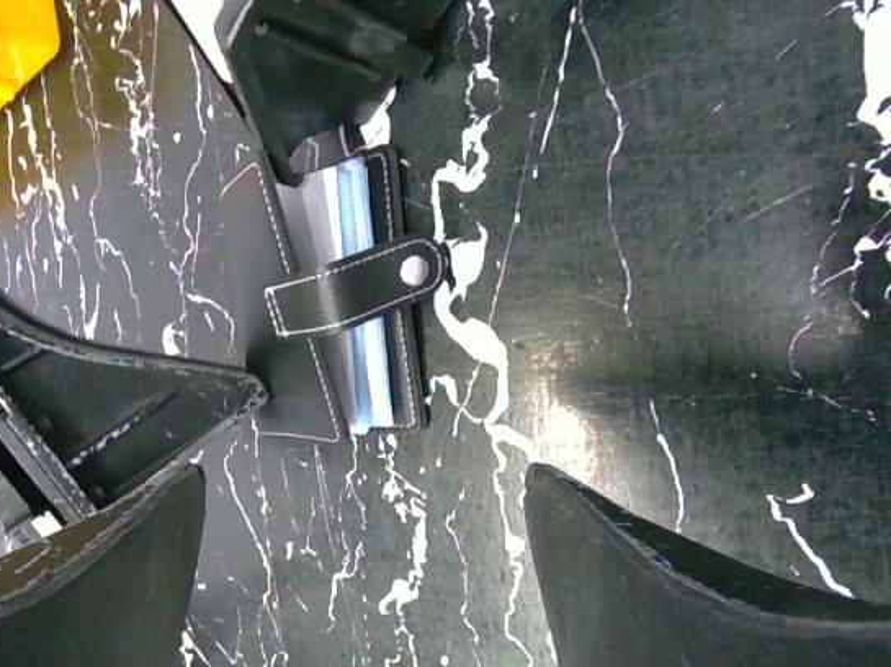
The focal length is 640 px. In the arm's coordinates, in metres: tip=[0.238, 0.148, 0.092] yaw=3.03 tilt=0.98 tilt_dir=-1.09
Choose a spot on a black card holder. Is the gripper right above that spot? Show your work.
Black card holder: at (293, 306)
Spot straight below the gripper: (528, 436)
Error right in the image ~ -0.061 m
Error up in the image ~ 0.043 m
Image right, in the arm's axes = (cos(yaw), sin(yaw)) = (cos(3.03), sin(3.03)) = (-0.994, 0.111)
Image up, in the arm's axes = (-sin(yaw), cos(yaw)) = (-0.111, -0.994)
Move = error right * image right + error up * image up = -0.061 * (-0.994, 0.111) + 0.043 * (-0.111, -0.994) = (0.056, -0.050) m
Target = tip + move = (0.238, 0.148) + (0.056, -0.050) = (0.294, 0.098) m
Length of the move = sqrt(0.056**2 + (-0.050)**2) = 0.075 m
Lined up (within 0.02 m)? 0.075 >= 0.02, so no
